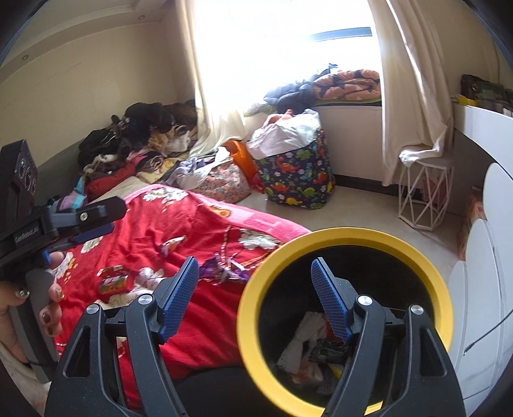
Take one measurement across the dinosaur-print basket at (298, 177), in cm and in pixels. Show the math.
Actual span ~ 49.7 cm
Edge pixels: (265, 188), (330, 164)
Span in pixels = sqrt((330 - 265)**2 + (188 - 164)**2) = 69 px
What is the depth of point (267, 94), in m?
1.579
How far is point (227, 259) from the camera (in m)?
0.340
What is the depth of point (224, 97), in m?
1.653
